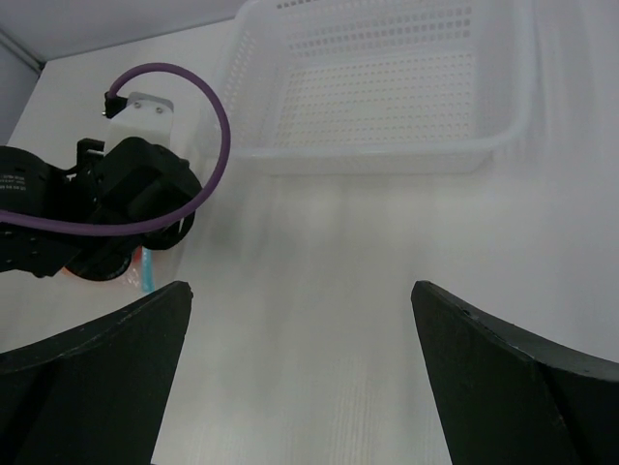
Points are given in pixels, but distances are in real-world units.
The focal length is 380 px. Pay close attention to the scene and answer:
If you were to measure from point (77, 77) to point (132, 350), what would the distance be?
88.2cm

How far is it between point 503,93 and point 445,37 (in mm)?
166

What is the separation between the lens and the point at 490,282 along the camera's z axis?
1.222ft

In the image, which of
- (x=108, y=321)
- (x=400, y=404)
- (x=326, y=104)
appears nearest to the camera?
(x=108, y=321)

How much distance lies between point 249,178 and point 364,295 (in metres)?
0.23

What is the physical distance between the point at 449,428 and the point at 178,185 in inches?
9.50

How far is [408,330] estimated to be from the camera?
1.243ft

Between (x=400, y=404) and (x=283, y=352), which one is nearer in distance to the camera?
(x=400, y=404)

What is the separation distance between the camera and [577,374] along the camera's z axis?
6.3cm

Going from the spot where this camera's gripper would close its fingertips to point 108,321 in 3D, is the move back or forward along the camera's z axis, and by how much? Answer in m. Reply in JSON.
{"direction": "back", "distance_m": 0.051}

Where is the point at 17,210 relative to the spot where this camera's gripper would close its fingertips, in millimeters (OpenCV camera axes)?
(-178, -36, 85)

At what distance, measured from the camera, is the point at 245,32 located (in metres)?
0.51

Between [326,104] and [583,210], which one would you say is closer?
[583,210]

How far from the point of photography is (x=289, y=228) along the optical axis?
470 millimetres

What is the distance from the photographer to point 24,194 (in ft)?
0.80

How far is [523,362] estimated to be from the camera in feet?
0.25

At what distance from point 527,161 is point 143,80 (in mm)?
652

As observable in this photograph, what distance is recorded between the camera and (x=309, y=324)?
1.359 ft

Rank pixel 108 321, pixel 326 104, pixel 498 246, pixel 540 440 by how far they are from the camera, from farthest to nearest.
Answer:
pixel 326 104, pixel 498 246, pixel 108 321, pixel 540 440

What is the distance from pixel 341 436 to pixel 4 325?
20.99 inches

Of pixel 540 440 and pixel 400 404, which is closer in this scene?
pixel 540 440

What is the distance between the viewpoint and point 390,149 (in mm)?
354

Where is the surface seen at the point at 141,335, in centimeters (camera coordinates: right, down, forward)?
(-4.6, 2.8, 10.4)

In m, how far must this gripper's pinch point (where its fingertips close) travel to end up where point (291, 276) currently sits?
0.30

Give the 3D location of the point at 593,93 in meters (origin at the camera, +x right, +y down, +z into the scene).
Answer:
(0.318, -0.159, 0.419)

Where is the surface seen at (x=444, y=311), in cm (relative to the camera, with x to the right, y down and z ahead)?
(4.2, 2.3, 11.6)

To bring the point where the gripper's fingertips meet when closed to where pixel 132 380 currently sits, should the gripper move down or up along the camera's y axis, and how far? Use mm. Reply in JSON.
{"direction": "down", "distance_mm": 18}
